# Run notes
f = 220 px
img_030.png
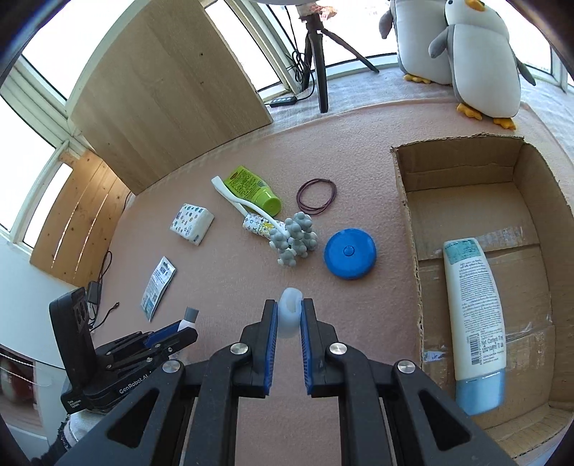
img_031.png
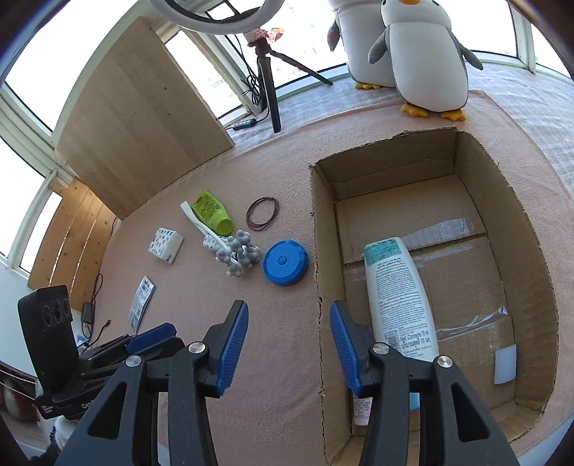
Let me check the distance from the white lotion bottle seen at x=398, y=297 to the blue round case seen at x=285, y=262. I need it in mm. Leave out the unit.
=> 121
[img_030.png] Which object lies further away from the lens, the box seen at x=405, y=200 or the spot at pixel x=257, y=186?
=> spot at pixel x=257, y=186
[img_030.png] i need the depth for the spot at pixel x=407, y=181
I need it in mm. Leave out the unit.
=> 191
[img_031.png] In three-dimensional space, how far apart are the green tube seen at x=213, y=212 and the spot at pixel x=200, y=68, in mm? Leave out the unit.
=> 402
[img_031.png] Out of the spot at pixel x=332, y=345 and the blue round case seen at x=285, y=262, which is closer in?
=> spot at pixel x=332, y=345
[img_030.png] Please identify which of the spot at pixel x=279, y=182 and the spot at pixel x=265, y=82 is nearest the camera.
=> spot at pixel x=279, y=182
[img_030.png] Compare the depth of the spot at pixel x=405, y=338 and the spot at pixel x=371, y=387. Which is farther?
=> spot at pixel x=405, y=338
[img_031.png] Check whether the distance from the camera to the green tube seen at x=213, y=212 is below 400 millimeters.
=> Yes.
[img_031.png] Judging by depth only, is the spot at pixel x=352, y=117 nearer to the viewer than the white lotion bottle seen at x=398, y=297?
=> No.
